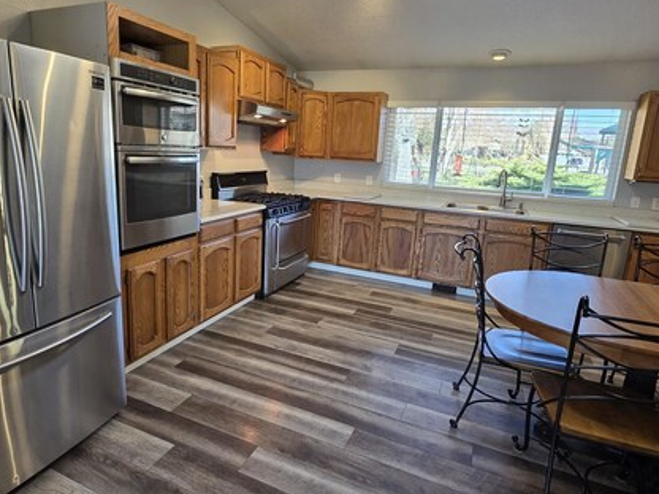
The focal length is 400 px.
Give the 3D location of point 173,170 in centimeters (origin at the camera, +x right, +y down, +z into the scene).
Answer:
(-100, -49, 248)

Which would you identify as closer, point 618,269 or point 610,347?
point 610,347

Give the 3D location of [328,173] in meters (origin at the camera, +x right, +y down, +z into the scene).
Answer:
(-0.03, -0.99, 5.30)

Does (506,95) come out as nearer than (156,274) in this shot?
No

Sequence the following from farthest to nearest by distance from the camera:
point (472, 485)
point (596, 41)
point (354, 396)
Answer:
point (596, 41) → point (354, 396) → point (472, 485)

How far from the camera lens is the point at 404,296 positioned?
425 cm

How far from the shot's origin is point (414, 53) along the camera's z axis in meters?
4.32

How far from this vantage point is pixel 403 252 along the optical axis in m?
4.52

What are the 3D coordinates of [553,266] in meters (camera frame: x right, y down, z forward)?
(1.64, 0.14, 3.05)

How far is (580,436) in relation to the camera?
1606mm

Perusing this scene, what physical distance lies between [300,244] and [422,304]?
4.74 ft

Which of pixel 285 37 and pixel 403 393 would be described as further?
pixel 285 37

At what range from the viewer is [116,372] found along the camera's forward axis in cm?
208

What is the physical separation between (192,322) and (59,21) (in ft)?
6.79

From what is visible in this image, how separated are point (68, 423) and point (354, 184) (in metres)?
4.06

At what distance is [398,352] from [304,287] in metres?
1.57

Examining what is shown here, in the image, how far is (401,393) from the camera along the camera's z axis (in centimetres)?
254

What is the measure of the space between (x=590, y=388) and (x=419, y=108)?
3.71 metres

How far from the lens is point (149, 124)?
227cm

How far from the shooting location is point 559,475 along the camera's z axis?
2.01 metres

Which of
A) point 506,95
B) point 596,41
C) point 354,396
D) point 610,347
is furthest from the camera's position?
point 506,95

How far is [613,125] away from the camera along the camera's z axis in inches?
164

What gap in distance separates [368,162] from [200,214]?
2.69 meters
